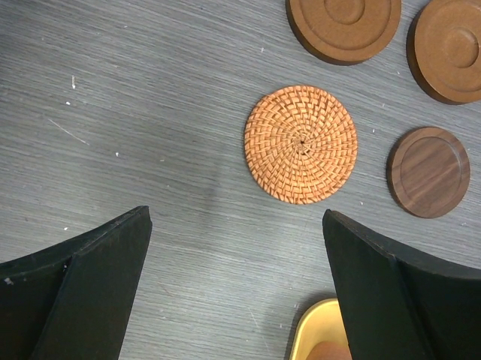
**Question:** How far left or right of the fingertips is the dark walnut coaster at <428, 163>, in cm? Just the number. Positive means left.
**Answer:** -18.5

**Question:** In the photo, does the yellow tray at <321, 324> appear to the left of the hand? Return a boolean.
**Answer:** False

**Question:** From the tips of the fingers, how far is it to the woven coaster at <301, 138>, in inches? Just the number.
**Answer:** 5.5

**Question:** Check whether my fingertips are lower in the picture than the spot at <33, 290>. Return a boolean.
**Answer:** False

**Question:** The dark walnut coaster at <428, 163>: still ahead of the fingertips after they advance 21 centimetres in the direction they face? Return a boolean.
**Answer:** False

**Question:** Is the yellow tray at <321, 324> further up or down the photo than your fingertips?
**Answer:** Down

